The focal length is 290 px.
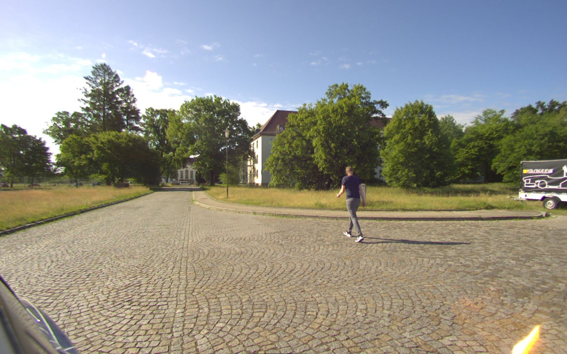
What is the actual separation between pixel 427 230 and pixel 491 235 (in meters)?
1.52

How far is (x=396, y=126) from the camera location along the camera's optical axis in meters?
41.7

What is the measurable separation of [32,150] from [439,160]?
66.7 meters

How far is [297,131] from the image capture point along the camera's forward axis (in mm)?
33585

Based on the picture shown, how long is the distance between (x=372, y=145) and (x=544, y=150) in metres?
30.3

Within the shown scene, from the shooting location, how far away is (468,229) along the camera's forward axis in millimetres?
8558

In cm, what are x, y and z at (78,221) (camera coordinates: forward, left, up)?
(1149, 782, -175)

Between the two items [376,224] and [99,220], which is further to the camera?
[99,220]

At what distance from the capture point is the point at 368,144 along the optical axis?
31.9m

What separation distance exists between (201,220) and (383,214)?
7.35 m

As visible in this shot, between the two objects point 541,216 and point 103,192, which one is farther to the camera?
point 103,192

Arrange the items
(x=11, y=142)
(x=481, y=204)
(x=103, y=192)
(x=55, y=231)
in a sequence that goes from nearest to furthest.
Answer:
(x=55, y=231) → (x=481, y=204) → (x=103, y=192) → (x=11, y=142)

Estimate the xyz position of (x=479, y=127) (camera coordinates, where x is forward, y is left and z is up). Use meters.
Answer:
(66.50, -45.29, 10.54)

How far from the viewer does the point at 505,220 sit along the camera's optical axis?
1054 centimetres

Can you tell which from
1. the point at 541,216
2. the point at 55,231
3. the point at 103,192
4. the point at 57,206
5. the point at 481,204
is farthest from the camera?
the point at 103,192

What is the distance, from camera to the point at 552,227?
8.81m

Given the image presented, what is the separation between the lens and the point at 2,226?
383 inches

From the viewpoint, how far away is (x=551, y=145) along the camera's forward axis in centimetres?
4046

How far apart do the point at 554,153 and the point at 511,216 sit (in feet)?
129

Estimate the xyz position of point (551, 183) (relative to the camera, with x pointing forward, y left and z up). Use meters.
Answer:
(14.13, -13.05, -0.35)

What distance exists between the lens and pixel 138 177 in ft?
183

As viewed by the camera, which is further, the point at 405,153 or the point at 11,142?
the point at 11,142

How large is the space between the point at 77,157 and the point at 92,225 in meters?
54.3
